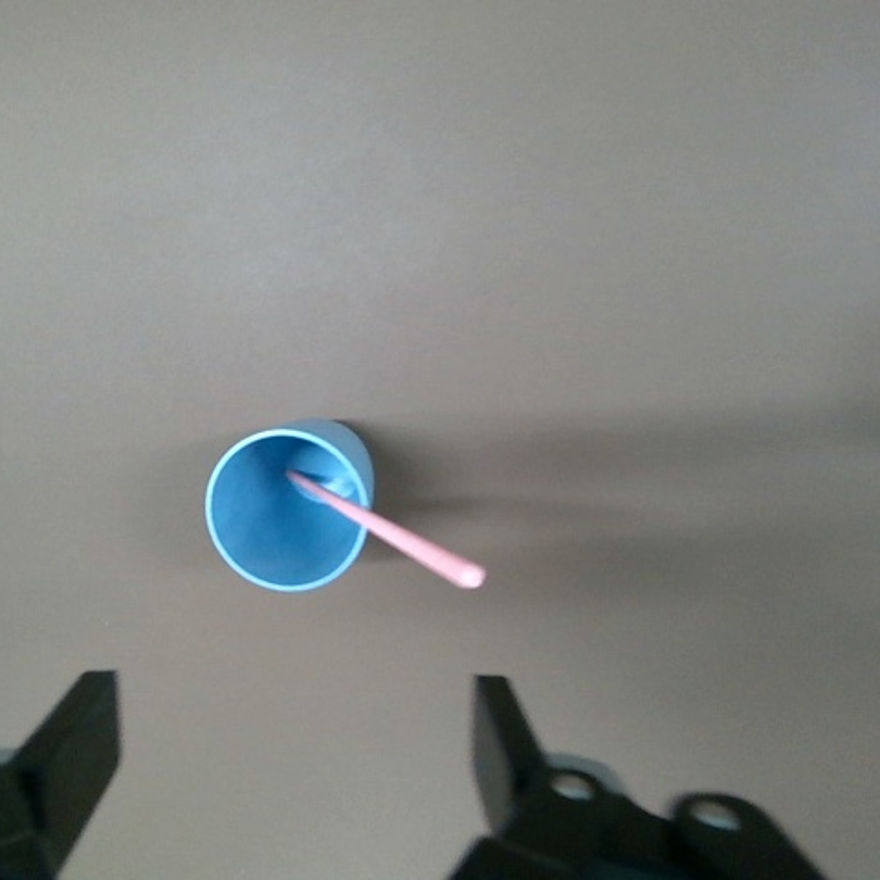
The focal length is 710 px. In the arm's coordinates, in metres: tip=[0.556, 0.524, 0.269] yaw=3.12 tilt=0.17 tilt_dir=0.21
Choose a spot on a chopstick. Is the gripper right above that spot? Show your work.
Chopstick: at (385, 528)
Where the gripper would land: (402, 471)
Offset right in the picture ≈ 0.009 m (as if seen from straight overhead; perspective puts the point's pixel left of the landing spot)
Offset up in the picture ≈ 0.013 m (as if seen from straight overhead; perspective puts the point's pixel below the landing spot)
Picture right, in the arm's axes = (cos(yaw), sin(yaw)) = (cos(3.12), sin(3.12)) = (-1.000, 0.022)
Picture up, in the arm's axes = (-sin(yaw), cos(yaw)) = (-0.022, -1.000)
Move = offset right × picture right + offset up × picture up = 0.009 × (-1.000, 0.022) + 0.013 × (-0.022, -1.000) = (-0.009, -0.013) m
New position = tip + move = (0.556, 0.524) + (-0.009, -0.013) = (0.547, 0.511) m
Length of the move = √((-0.009)² + (-0.013)²) = 0.016 m
Lined up (within 0.02 m)? 0.016 < 0.02, so yes
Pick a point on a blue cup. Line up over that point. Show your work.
Blue cup: at (286, 510)
Where the gripper would land: (402, 471)
Offset right in the picture ≈ -0.066 m
Offset up in the picture ≈ -0.019 m
Picture right, in the arm's axes = (cos(yaw), sin(yaw)) = (cos(3.12), sin(3.12)) = (-1.000, 0.022)
Picture up, in the arm's axes = (-sin(yaw), cos(yaw)) = (-0.022, -1.000)
Move = offset right × picture right + offset up × picture up = -0.066 × (-1.000, 0.022) + (-0.019) × (-0.022, -1.000) = (0.066, 0.018) m
New position = tip + move = (0.556, 0.524) + (0.066, 0.018) = (0.622, 0.542) m
Length of the move = √(0.066² + 0.018²) = 0.068 m
Lined up to begin with (within 0.02 m)? 0.068 ≥ 0.02, so no
